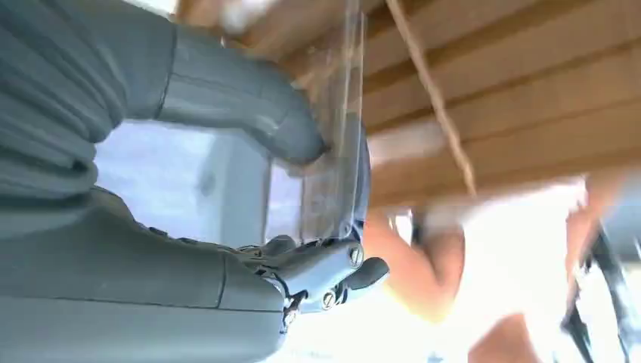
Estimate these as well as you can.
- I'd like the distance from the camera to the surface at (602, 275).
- 152 centimeters
